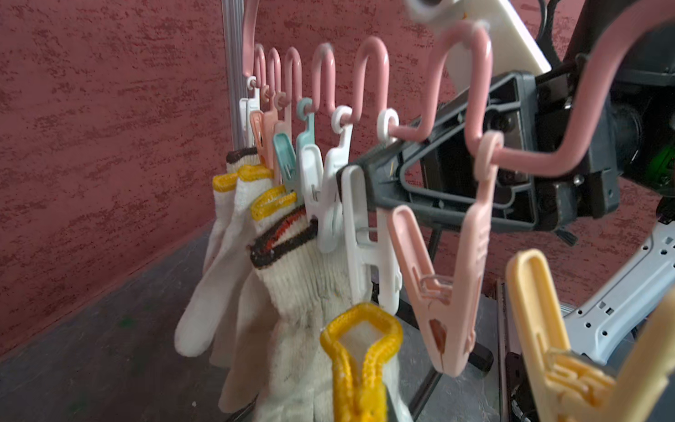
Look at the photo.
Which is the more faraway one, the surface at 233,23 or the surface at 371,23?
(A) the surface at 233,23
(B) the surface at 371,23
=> A
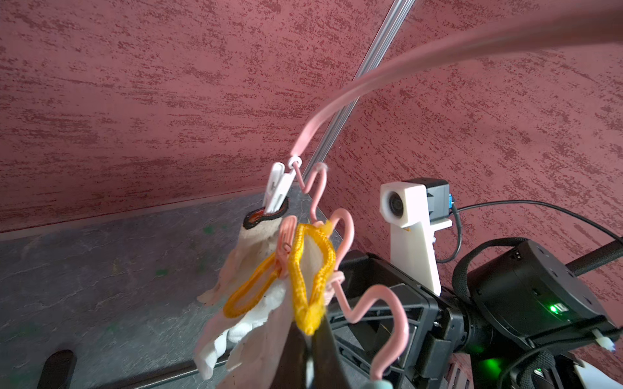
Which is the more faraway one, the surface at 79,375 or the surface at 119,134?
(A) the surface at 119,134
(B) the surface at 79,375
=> A
